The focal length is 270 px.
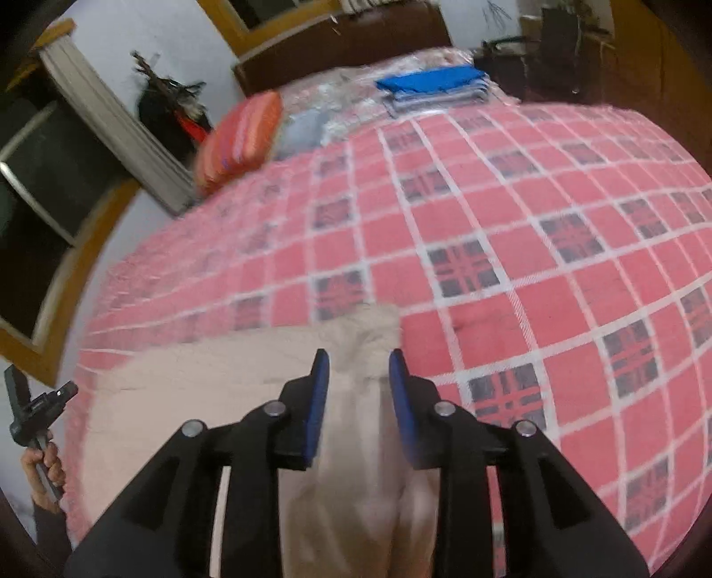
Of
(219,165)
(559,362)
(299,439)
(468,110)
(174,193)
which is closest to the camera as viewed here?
(299,439)

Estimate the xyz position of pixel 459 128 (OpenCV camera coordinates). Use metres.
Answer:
(0.114, -0.188, 0.256)

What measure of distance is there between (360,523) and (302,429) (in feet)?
0.296

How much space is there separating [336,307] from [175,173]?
2.112 metres

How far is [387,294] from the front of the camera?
0.184 m

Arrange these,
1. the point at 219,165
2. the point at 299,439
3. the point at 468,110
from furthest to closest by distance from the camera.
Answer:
the point at 219,165, the point at 468,110, the point at 299,439

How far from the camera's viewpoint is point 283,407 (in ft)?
0.259

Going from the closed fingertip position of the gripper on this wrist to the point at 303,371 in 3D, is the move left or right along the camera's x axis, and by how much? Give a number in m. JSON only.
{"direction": "left", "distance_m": 0.038}

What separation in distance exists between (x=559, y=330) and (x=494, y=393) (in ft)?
0.178

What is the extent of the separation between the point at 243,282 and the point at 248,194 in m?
0.174

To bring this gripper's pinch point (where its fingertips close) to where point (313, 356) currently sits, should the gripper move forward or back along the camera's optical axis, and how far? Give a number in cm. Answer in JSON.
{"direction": "forward", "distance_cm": 5.0}

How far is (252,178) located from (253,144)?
0.850 meters

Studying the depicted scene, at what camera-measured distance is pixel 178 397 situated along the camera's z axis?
0.205m

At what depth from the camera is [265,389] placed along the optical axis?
0.177 meters

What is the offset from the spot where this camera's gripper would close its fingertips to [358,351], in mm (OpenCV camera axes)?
(-2, -1, 38)

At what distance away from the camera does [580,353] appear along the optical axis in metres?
0.115

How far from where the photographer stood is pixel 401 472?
119mm

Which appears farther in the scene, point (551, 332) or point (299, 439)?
point (551, 332)

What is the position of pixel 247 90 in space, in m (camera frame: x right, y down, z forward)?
(-1.034, -1.873, 1.854)

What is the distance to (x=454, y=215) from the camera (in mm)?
196

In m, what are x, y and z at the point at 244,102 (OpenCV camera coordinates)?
(-0.637, -1.059, 1.143)

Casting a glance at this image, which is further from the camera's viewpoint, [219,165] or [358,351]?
[219,165]

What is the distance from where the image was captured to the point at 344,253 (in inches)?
8.57

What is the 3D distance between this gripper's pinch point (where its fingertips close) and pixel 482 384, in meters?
0.066

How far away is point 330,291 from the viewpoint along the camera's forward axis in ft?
0.667

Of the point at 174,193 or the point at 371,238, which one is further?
the point at 174,193
